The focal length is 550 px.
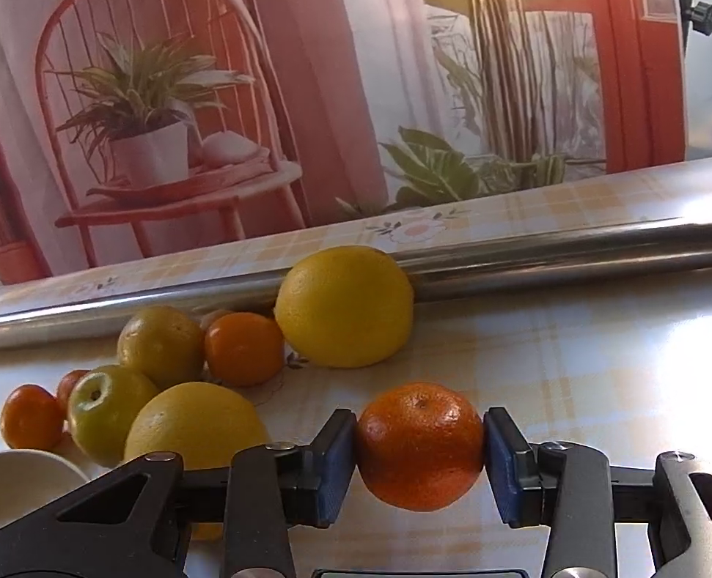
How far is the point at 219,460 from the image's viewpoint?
0.168 m

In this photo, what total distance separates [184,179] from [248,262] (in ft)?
1.397

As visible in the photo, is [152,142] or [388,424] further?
[152,142]

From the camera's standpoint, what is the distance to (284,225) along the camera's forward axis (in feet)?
2.520

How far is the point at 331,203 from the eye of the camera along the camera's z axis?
2.432ft

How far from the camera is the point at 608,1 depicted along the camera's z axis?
1.652ft

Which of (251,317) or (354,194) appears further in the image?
(354,194)

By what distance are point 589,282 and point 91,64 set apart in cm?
74.3

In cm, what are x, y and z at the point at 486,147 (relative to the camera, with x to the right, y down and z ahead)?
(15.6, -17.3, 63.9)

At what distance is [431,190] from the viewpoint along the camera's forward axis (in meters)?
0.691

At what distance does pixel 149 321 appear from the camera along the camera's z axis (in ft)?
0.845

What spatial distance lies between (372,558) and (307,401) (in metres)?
0.091

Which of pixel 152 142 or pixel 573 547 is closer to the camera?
pixel 573 547

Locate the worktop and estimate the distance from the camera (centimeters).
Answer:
(703, 366), 18.9 centimeters

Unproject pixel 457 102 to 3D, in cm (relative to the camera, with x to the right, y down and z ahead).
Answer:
(11.8, -22.3, 62.0)

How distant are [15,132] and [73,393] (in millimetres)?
779

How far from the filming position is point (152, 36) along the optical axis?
0.649 m

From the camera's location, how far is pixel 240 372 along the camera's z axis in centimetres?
25.2
